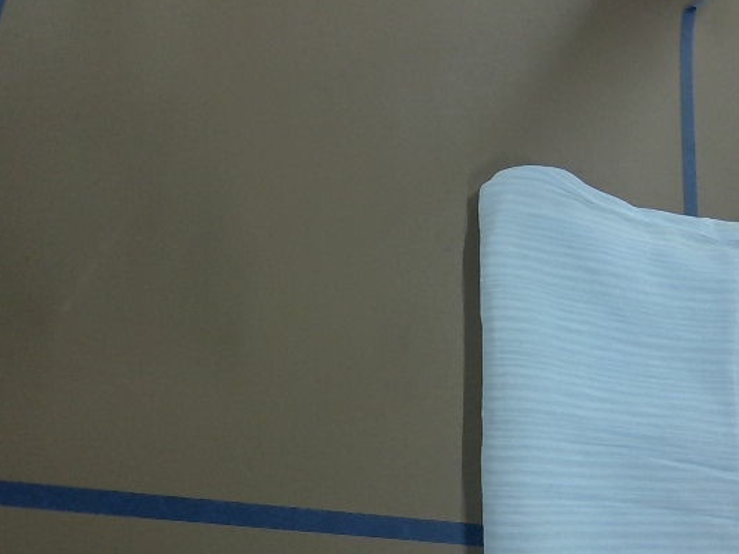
Pixel column 685, row 543 sits 322mm from the camera.
The distance from the camera to pixel column 90, row 47 comes out to 322mm.
Pixel column 190, row 505 and pixel column 148, row 105 differ in depth, and the closer of them is pixel column 190, row 505.
Straight-line distance, pixel column 685, row 543 to pixel column 90, row 47: 391mm.
The image puts pixel column 2, row 266 at a depth of 283mm.
Relative to the camera, pixel column 208, row 352 sits at a depth of 294mm.
